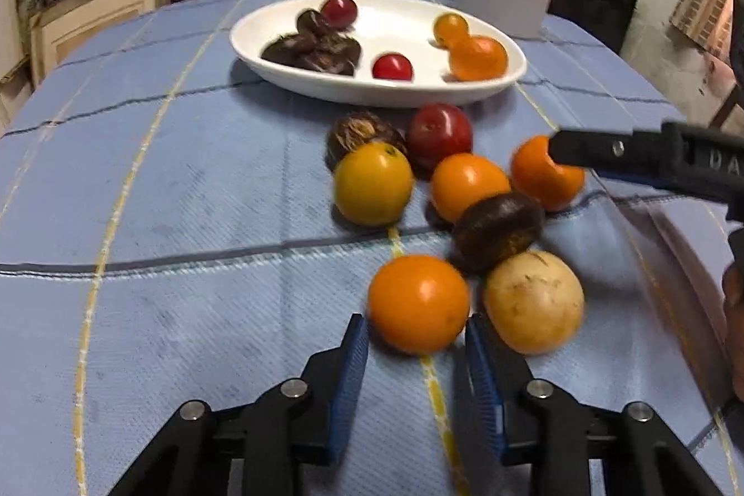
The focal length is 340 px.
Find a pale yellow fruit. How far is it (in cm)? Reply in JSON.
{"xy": [532, 294], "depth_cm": 12.3}
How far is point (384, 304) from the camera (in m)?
0.12
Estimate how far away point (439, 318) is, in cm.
11.2
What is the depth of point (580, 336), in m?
0.14
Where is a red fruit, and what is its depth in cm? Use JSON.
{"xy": [440, 131], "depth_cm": 16.9}
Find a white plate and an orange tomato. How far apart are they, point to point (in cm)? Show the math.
White plate: pixel (390, 23), depth ≈ 32.8 cm
Orange tomato: pixel (418, 297), depth ≈ 11.2 cm
Offset across the image ≈ 26.4 cm
Depth offset = 32.8 - 11.2 = 21.6 cm
Distance = √(offset across the image² + depth offset²) = √(26.4² + 21.6²) = 34.1 cm
